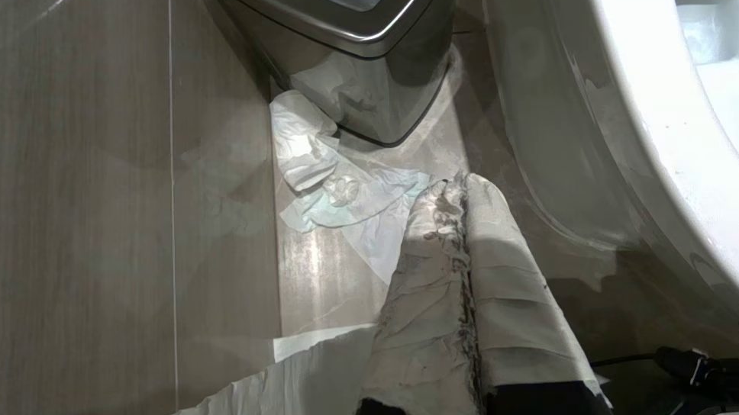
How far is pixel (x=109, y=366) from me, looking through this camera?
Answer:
Around 30.7 cm.
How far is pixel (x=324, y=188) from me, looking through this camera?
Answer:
Around 66.4 cm.
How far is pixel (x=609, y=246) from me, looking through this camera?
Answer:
Around 61.2 cm.
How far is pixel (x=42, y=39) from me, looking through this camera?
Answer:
Around 28.9 cm.
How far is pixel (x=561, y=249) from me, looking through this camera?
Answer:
Around 62.3 cm.
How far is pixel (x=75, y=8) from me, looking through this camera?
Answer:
Around 32.3 cm.
